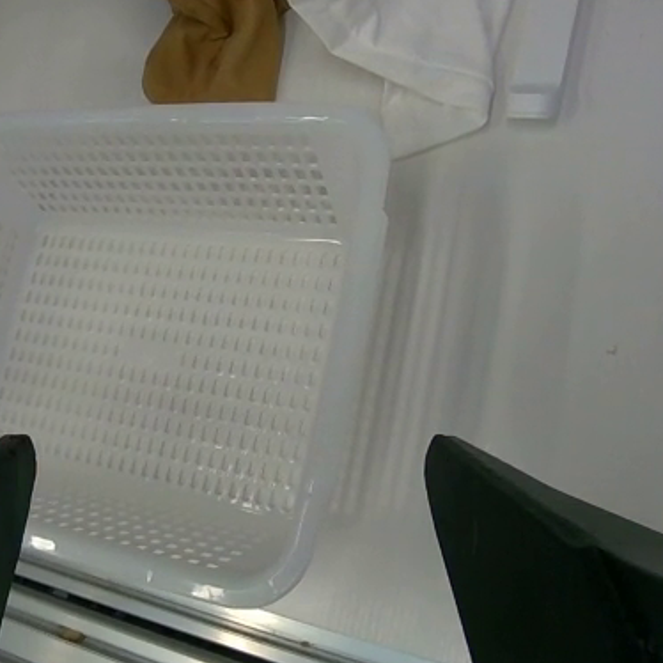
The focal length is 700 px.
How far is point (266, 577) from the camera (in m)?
0.319
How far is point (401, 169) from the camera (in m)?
0.455
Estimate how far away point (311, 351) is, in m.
0.448
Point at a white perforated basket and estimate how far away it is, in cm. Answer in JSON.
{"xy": [135, 288], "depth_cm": 51.5}
